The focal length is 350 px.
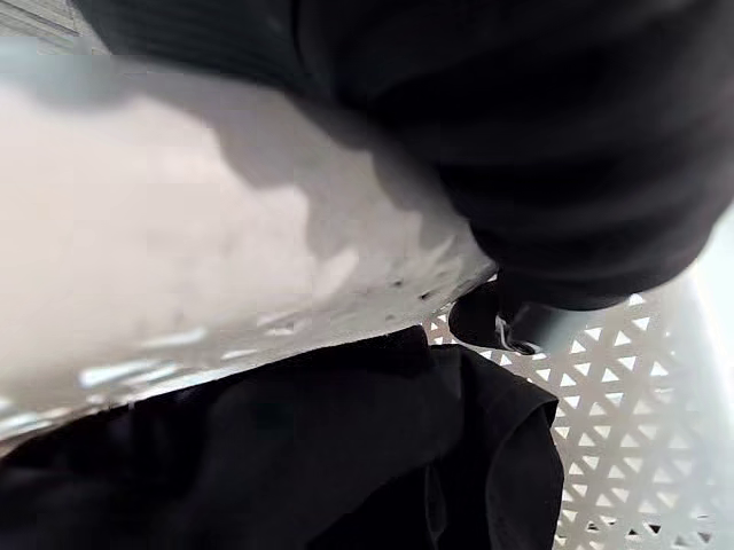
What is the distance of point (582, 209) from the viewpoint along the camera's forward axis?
0.06 m

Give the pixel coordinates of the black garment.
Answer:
[287,458]

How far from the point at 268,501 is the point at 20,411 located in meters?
0.06

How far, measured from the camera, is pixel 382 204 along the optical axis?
0.07 meters

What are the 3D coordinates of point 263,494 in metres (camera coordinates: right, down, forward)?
(-0.030, 0.056, 0.093)

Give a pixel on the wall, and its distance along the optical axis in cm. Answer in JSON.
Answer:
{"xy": [173, 265], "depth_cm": 5.0}

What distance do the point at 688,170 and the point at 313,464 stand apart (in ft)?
0.36

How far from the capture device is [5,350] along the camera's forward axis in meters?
0.05

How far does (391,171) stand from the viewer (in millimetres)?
73

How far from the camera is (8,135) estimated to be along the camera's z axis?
1.97 inches

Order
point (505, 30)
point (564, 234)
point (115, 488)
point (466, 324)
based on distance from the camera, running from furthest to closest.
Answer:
point (466, 324), point (115, 488), point (564, 234), point (505, 30)

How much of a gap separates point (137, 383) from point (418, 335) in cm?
8.6

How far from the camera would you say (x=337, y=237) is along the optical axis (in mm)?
65

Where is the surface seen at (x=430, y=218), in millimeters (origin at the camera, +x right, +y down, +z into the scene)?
(12, -15, 77)

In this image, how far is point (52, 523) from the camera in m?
0.07

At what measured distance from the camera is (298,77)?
0.218ft

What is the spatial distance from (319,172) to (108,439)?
0.09 meters

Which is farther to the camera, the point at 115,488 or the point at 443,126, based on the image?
the point at 115,488

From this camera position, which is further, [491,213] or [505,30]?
[491,213]
